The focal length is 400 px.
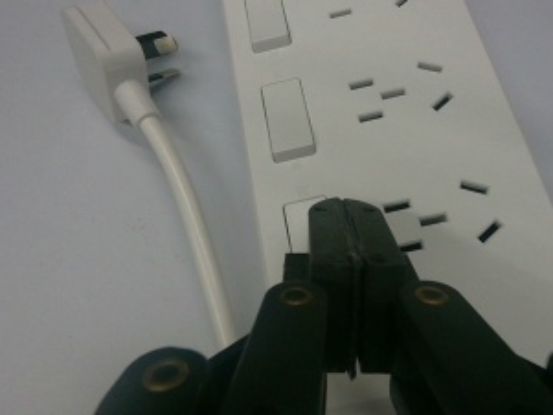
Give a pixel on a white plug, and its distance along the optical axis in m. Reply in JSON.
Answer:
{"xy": [107, 52], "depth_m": 0.144}

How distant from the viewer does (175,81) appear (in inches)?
6.98

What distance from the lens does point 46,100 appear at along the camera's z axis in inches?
7.40

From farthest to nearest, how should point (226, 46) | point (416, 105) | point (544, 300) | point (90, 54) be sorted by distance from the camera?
point (226, 46)
point (90, 54)
point (416, 105)
point (544, 300)

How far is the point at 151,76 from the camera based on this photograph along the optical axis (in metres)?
0.17

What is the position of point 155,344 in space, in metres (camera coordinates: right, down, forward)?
(-0.042, 0.048, 0.142)

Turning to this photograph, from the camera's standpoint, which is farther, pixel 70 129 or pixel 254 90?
pixel 70 129

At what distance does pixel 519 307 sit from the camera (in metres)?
0.10

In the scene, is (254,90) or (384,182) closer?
(384,182)

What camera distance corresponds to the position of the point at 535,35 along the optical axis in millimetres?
151

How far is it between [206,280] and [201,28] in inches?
4.69

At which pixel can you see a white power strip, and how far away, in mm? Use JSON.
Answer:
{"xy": [394, 127], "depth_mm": 124}

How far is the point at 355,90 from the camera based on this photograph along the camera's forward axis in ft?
0.43

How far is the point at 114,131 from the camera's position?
17.5cm

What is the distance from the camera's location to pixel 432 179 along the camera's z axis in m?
0.12

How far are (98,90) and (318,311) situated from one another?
13.8cm

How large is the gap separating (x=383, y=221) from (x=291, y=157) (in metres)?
0.05

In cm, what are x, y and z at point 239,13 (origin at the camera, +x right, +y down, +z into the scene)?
(-1.4, -7.3, 15.2)

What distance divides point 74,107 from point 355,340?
0.17 meters
